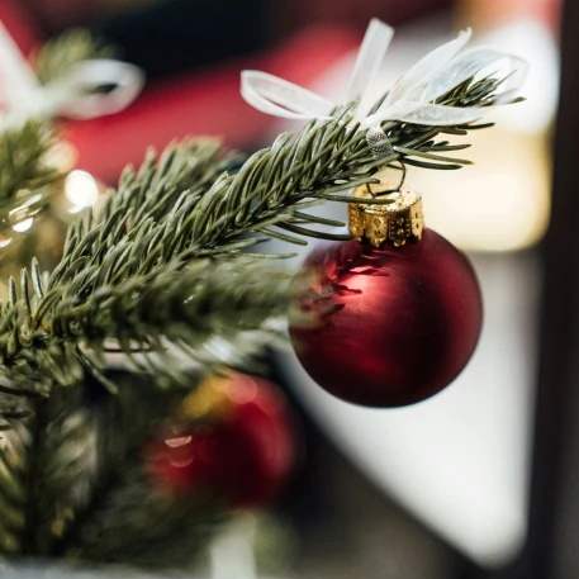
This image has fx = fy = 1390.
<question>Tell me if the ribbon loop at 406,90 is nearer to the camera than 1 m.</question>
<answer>yes</answer>
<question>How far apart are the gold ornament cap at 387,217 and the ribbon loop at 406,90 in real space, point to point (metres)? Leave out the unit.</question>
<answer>0.040</answer>
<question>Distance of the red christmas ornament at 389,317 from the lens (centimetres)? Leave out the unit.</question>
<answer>42.5</answer>
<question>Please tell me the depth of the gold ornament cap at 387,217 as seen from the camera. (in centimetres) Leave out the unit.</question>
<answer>43.4</answer>
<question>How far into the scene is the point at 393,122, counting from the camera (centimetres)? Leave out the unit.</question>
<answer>43.3</answer>
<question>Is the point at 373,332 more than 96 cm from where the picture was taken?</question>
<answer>no</answer>
